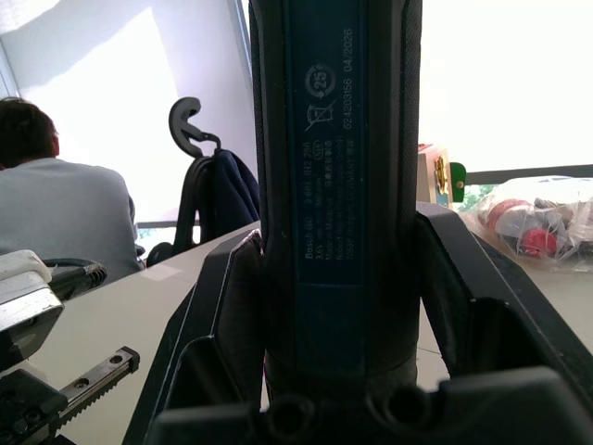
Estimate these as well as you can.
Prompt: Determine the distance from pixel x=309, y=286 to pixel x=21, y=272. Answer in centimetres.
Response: 12.1

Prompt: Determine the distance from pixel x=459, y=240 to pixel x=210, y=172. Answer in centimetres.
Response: 98.2

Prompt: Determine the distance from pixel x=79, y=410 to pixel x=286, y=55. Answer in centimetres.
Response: 18.2

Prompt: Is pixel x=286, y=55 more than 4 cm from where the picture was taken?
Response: yes

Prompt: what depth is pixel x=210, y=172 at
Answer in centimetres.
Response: 100.3

